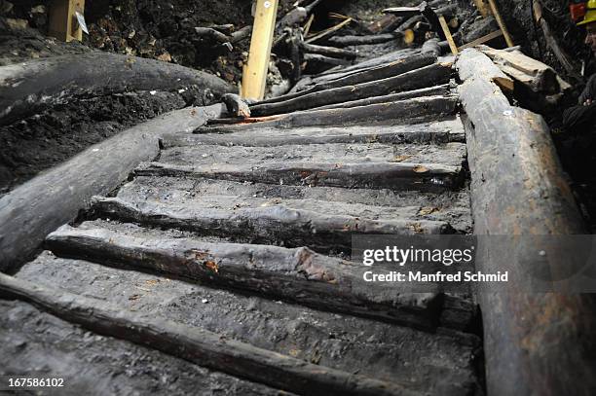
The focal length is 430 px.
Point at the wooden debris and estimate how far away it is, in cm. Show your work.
Position in the image: (359, 90)
Endpoints: (252, 112), (449, 71)
Size in pixels = sqrt((449 - 252)**2 + (112 - 71)**2) = 201 px
True size ~ 95.7 cm
Depth = focal length * true size / size in pixels = 430 * 95.7 / 201 = 204.7 cm
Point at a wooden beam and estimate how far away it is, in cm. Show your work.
Position in the image: (482, 40)
Endpoints: (458, 49), (502, 31)
Size in pixels = sqrt((502 - 458)**2 + (49 - 31)**2) = 48 px
True size ~ 38.0 cm
Depth = focal length * true size / size in pixels = 430 * 38.0 / 48 = 340.4 cm
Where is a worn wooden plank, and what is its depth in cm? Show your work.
Position in the image: (322, 174)
Endpoints: (135, 171), (460, 177)
Size in pixels = sqrt((460 - 135)**2 + (177 - 171)**2) = 325 px
True size ~ 106.1 cm
Depth = focal length * true size / size in pixels = 430 * 106.1 / 325 = 140.4 cm
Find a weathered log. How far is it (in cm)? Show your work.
Position in the image: (263, 272)
Endpoints: (50, 234), (470, 313)
Size in pixels = sqrt((470 - 50)**2 + (313 - 234)**2) = 427 px
True size ~ 113.4 cm
Depth = focal length * true size / size in pixels = 430 * 113.4 / 427 = 114.2 cm
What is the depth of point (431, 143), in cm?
149.8
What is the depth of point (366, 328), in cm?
103.5
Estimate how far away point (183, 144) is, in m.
1.90
